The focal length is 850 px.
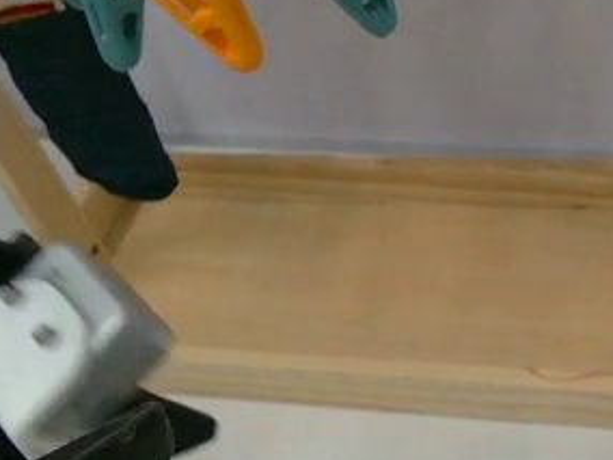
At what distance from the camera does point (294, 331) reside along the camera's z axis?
2.367ft

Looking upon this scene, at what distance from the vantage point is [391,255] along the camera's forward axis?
75.3 cm

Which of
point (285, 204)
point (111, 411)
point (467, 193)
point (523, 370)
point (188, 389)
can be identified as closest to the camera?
point (111, 411)

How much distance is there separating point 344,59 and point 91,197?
0.27m

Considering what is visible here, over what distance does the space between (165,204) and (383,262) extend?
0.25m

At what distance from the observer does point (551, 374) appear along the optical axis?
0.57 metres

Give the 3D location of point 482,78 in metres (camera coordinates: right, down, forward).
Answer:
(0.166, -0.142, 0.794)

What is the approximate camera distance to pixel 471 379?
23.30 inches

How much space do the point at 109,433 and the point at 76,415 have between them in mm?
118

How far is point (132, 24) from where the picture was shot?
343 mm

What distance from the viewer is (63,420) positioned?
0.24 m

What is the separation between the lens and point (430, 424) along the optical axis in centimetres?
63.0

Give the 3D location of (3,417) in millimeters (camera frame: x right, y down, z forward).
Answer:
(-79, 50, 234)

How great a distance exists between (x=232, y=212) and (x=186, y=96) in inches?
6.45

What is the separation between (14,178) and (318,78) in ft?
0.99

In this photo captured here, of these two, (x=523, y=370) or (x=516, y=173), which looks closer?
(x=523, y=370)

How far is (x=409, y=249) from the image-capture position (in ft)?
2.47

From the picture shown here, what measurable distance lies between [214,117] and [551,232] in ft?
1.31

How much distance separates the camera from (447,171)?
2.486ft

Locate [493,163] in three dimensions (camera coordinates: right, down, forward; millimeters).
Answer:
(167, -60, 747)

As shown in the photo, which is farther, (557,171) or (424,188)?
(424,188)

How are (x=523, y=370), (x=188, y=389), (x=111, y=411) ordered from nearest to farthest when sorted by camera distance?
(x=111, y=411) < (x=523, y=370) < (x=188, y=389)
